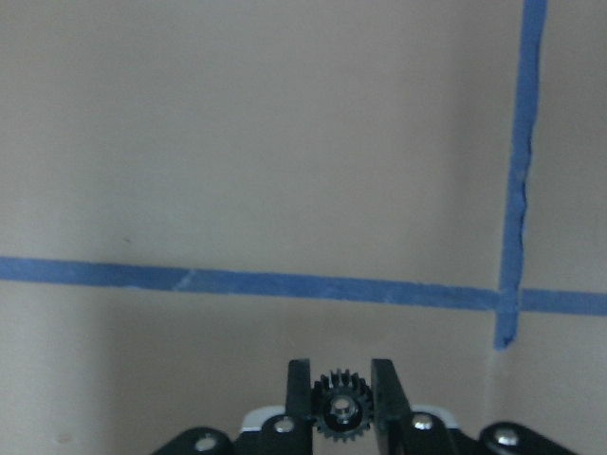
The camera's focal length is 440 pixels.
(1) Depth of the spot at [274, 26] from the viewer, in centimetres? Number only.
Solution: 18
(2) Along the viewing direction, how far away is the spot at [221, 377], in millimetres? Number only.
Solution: 193
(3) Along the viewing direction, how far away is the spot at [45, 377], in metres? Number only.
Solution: 0.19
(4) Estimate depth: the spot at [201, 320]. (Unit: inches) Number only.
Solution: 7
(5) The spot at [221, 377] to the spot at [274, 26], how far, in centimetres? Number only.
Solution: 15
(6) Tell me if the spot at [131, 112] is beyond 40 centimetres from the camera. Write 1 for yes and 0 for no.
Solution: 0
